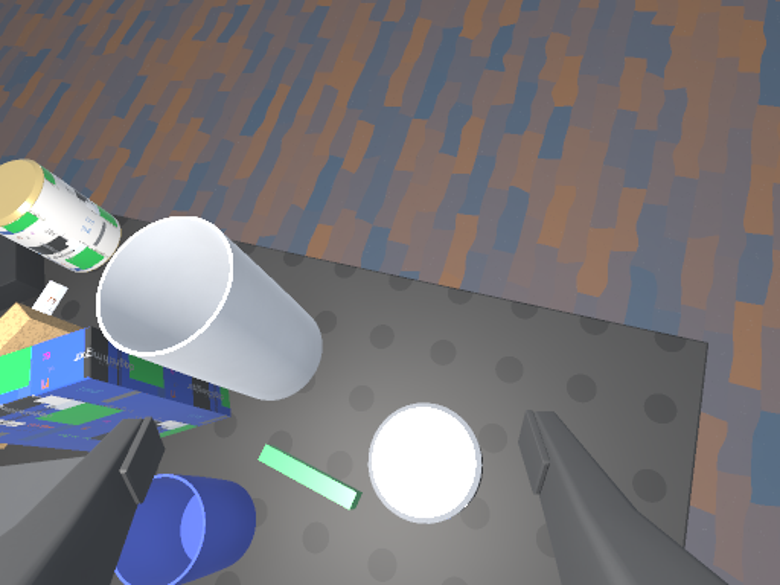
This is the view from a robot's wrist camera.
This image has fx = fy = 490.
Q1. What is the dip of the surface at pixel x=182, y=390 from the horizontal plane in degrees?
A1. 90 deg

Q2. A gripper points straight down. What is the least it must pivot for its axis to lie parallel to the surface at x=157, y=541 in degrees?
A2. 2 deg

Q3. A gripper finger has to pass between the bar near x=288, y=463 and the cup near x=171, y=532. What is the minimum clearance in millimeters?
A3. 28 millimeters

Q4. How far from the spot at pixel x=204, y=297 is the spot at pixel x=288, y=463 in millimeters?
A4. 153 millimeters

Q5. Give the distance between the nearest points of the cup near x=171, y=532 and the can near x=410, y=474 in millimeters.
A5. 106 millimeters

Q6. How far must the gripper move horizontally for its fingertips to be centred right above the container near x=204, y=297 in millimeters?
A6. 186 millimeters

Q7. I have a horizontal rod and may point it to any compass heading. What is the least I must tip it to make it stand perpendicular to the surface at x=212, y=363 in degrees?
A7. 0 deg

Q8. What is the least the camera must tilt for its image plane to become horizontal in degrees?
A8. 25 deg

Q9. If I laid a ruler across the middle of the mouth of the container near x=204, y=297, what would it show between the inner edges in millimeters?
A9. 90 millimeters

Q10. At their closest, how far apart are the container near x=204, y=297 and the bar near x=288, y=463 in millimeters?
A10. 39 millimeters

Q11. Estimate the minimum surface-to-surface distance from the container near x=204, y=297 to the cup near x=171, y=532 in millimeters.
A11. 67 millimeters

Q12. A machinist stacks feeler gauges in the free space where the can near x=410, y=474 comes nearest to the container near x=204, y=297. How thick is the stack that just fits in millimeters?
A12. 84 millimeters

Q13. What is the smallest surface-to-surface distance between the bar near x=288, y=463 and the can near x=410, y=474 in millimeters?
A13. 16 millimeters

